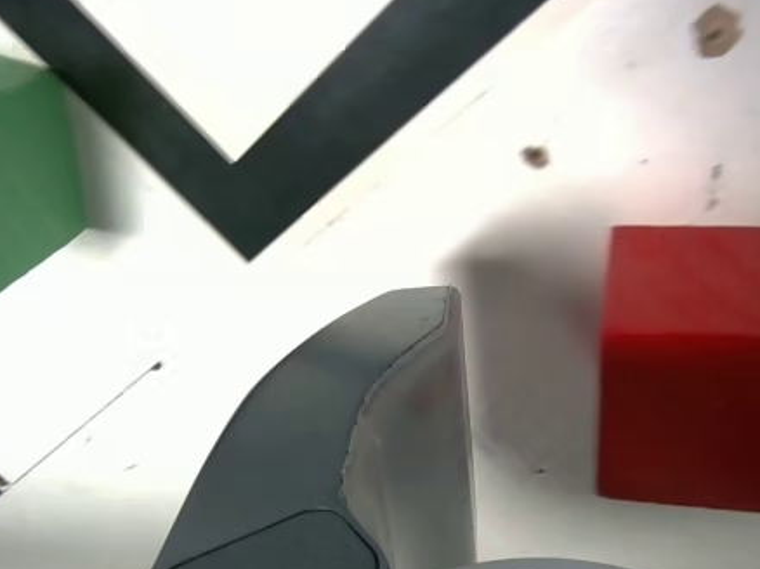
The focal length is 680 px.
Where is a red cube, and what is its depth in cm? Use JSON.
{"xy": [731, 328], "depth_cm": 10.6}
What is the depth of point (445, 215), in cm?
14.9
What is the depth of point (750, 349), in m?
0.104
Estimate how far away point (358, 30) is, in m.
0.129
